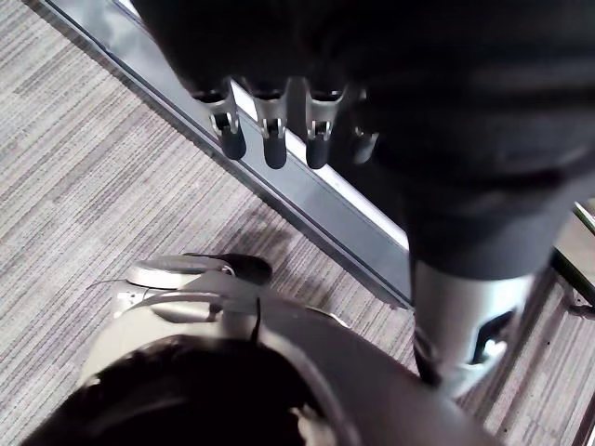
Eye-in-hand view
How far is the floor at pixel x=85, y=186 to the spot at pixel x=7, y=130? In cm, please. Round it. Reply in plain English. I'd say 16 centimeters.
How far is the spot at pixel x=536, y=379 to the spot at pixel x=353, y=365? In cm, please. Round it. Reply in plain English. I'd say 84 centimeters.
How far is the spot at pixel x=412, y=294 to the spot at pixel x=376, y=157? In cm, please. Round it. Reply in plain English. I'd say 4 centimeters.
